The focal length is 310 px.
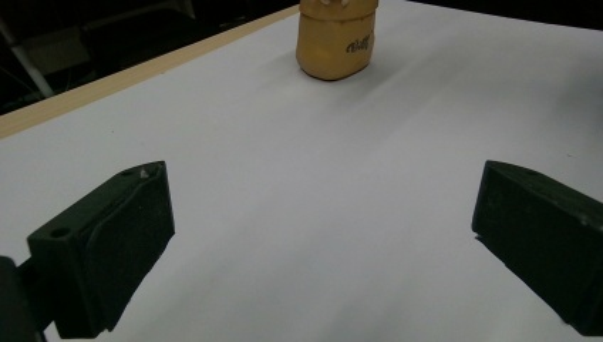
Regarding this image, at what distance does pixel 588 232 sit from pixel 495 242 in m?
0.025

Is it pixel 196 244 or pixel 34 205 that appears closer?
pixel 196 244

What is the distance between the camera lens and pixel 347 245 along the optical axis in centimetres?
18.1

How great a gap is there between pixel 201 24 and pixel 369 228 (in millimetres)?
1152

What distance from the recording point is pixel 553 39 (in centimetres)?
37.6

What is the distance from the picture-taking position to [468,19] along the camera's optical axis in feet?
1.439

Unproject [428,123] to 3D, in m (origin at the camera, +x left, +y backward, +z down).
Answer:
(-0.109, -0.263, -0.041)

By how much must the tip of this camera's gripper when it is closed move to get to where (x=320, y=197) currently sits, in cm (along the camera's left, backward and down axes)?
(-0.3, -9.8, 1.6)

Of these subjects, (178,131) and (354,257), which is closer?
(354,257)

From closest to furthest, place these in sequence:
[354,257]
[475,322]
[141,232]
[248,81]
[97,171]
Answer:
[141,232], [475,322], [354,257], [97,171], [248,81]

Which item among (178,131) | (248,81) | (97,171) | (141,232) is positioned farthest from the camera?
(248,81)

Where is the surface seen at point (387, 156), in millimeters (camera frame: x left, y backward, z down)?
(-66, -236, -12)

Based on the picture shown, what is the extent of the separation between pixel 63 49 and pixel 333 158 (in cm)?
148.8

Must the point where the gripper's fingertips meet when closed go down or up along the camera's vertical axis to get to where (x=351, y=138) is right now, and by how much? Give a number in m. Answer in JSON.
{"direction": "up", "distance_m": 0.028}

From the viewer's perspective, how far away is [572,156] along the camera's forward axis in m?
0.226

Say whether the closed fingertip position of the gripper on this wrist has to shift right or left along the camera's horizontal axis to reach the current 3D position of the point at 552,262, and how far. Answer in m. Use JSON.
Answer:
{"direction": "right", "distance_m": 0.048}

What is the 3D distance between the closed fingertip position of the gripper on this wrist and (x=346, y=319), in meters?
0.082

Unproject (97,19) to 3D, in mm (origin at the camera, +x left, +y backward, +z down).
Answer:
(856, -1283, -637)

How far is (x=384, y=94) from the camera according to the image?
0.300 m

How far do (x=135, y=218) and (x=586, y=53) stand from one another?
18.58 inches

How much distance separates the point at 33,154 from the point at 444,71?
0.396m

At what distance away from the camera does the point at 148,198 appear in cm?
8.2

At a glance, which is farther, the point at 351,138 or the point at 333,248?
the point at 351,138

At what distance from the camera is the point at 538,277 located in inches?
2.93

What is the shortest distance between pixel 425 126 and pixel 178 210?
20.5 cm

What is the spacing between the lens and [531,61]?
13.20 inches

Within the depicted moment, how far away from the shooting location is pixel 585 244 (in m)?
0.063
